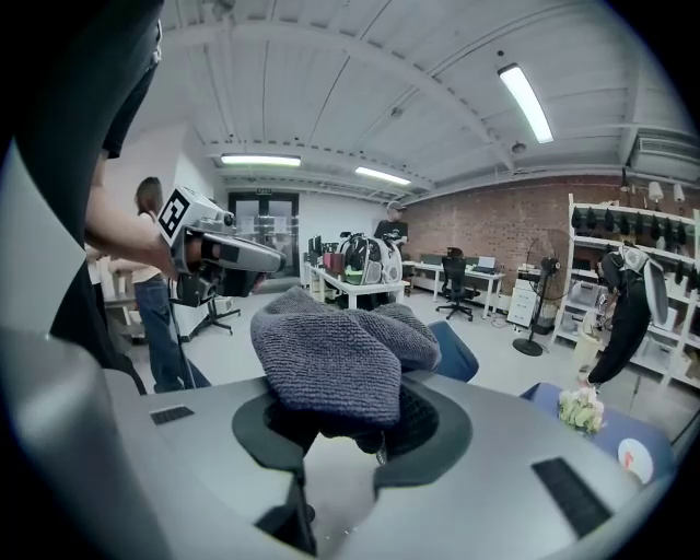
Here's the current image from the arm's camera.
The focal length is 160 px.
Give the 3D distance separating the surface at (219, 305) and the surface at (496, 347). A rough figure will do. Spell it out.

Four hundred thirty centimetres.

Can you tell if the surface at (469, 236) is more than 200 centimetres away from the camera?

Yep.

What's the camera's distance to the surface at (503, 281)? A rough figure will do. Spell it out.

Two hundred sixty-one centimetres.

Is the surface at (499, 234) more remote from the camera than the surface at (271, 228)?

Nope.

